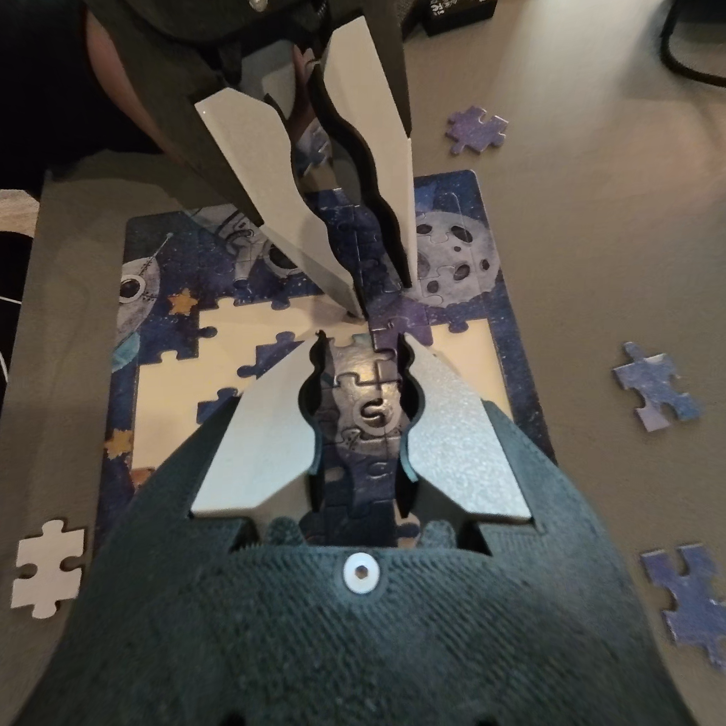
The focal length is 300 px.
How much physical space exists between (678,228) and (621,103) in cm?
9.6

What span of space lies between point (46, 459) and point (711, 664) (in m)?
0.303

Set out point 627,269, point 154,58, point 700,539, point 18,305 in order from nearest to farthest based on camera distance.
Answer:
point 154,58
point 700,539
point 627,269
point 18,305

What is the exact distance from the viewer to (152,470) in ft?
0.488

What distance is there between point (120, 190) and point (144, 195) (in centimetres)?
1.8

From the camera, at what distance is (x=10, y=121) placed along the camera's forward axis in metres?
0.179

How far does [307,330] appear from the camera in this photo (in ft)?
0.539

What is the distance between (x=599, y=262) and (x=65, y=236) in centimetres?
31.6

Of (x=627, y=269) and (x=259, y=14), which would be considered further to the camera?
(x=627, y=269)

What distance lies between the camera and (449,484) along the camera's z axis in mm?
68

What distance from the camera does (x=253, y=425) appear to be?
0.272 feet

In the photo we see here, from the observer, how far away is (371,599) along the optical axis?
0.047 m

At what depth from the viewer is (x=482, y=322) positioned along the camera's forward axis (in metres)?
0.161

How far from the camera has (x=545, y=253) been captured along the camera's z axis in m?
0.169

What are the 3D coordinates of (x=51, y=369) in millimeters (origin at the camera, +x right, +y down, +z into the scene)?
(-169, 4, 166)

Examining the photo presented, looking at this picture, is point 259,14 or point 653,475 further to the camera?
point 653,475

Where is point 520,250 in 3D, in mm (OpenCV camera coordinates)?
(88, -63, 171)
